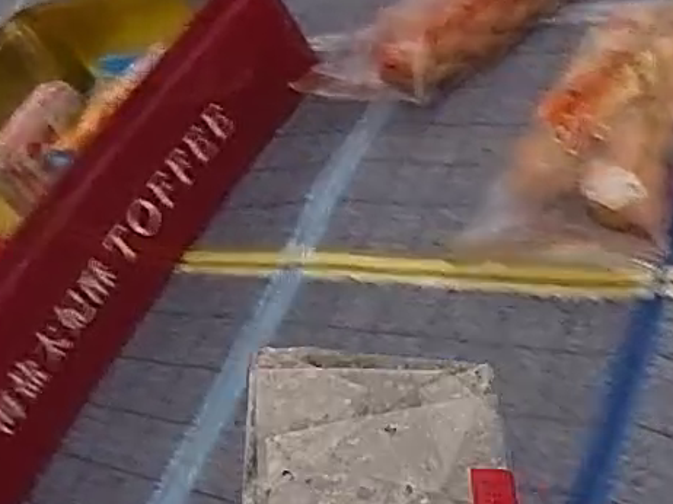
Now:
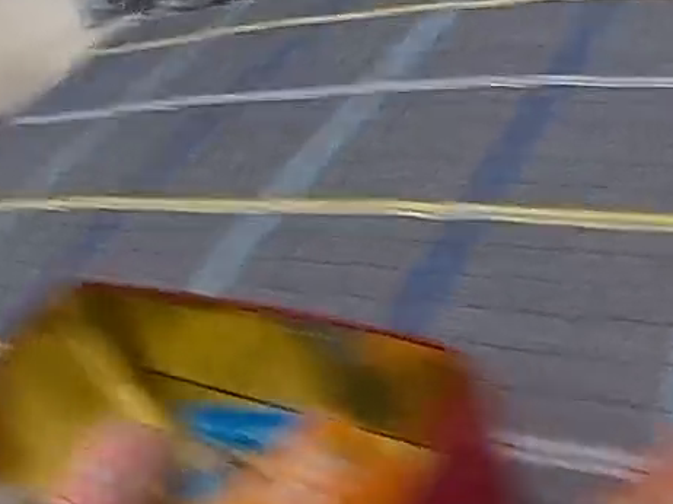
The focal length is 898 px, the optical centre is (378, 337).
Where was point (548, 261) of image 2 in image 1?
out of view
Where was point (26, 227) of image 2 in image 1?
out of view
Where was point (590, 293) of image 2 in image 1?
out of view
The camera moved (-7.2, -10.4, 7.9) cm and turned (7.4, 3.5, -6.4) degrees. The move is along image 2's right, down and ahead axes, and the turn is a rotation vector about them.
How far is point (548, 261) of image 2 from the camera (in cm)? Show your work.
Same point in image 1: out of view, so can't triangulate
Depth: about 31.8 cm
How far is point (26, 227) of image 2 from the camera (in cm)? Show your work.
Same point in image 1: out of view, so can't triangulate
Depth: about 48.9 cm
